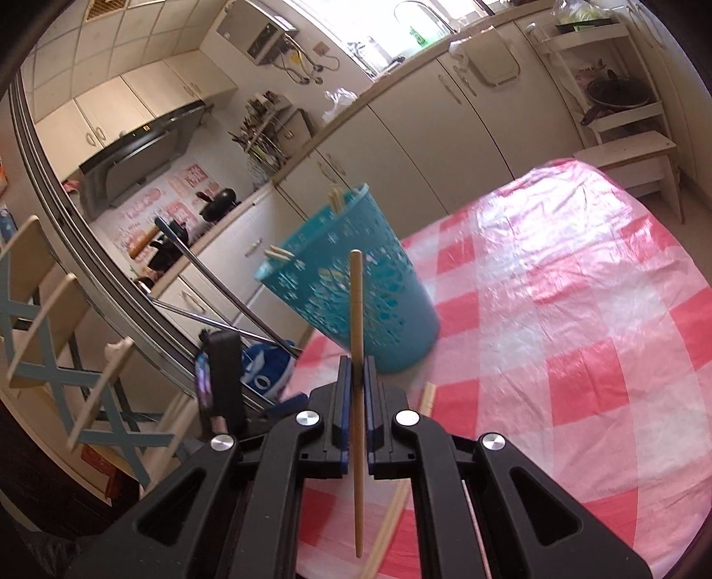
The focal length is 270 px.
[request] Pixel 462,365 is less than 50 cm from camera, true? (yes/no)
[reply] yes
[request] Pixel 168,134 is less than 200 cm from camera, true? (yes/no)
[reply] yes
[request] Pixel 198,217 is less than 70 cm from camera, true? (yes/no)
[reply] no
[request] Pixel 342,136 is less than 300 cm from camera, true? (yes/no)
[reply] yes
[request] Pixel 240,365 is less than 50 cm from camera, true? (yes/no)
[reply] yes
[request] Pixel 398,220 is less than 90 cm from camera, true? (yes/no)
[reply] no
